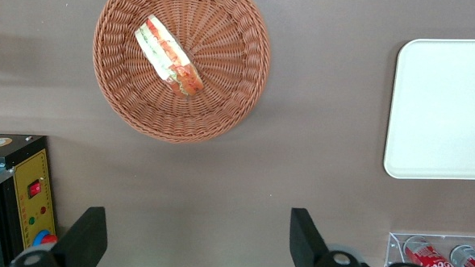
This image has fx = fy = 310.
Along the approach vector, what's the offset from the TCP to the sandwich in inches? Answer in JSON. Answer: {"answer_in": 12.6}
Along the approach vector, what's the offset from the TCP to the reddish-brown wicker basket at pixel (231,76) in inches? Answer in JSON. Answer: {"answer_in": 16.5}
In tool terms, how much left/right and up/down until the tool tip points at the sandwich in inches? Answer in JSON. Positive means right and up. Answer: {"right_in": -2.7, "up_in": 3.3}
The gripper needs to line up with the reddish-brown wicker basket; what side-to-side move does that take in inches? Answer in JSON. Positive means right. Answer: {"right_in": 1.1}
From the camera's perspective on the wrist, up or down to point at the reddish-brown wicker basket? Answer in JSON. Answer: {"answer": "up"}
